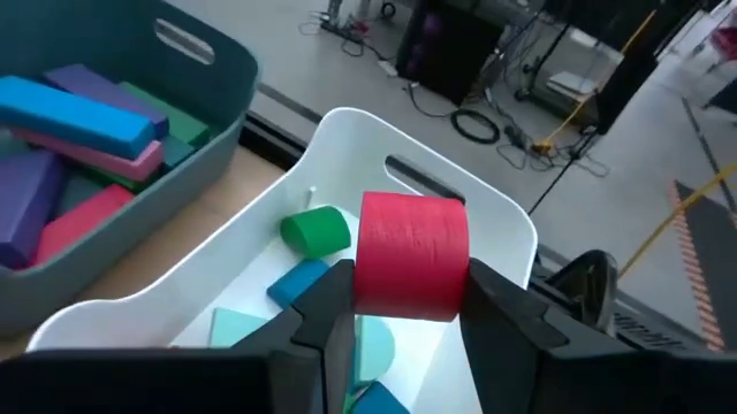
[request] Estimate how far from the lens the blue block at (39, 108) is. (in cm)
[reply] The blue block at (39, 108) is at a depth of 19 cm.
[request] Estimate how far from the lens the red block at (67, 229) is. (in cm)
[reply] The red block at (67, 229) is at a depth of 19 cm.
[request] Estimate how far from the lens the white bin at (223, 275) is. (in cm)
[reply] The white bin at (223, 275) is at a depth of 20 cm.
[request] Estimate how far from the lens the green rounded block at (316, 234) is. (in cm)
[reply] The green rounded block at (316, 234) is at a depth of 22 cm.
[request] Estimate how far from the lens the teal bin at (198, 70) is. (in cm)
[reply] The teal bin at (198, 70) is at a depth of 26 cm.
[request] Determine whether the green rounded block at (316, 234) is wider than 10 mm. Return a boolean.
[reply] True
